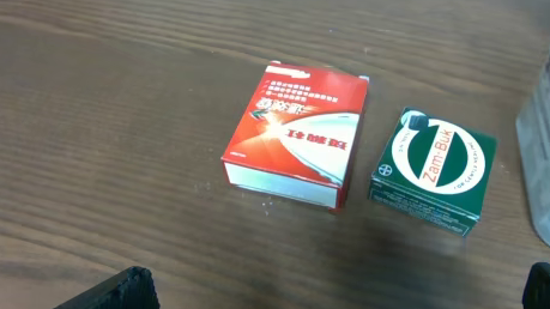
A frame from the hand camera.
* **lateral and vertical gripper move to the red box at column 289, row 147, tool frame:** 24 mm to the left; 27 mm down
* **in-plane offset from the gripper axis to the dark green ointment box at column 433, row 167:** 60 mm to the right; 37 mm down
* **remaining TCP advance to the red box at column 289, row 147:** 133 mm
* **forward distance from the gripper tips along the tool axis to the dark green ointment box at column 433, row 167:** 128 mm
